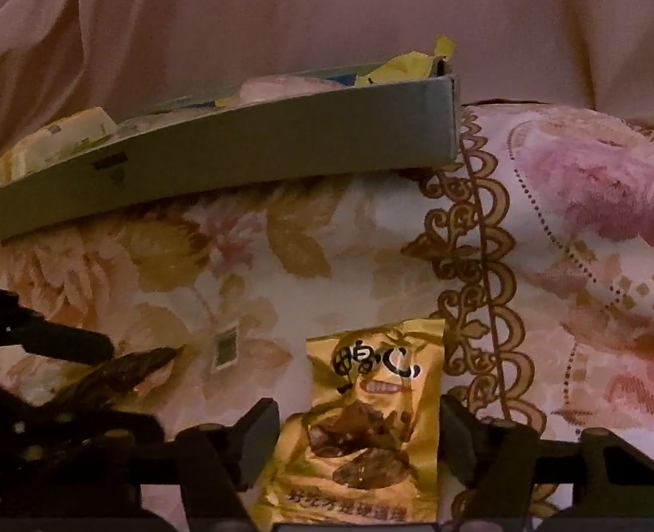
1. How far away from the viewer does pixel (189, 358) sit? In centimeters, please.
about 19.8 cm
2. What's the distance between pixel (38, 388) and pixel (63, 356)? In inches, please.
about 2.0 in
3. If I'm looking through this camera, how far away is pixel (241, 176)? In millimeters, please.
about 189 mm
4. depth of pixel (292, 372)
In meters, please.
about 0.184 m
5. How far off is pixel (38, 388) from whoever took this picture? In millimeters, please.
about 205 mm
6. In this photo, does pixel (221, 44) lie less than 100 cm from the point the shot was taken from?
yes
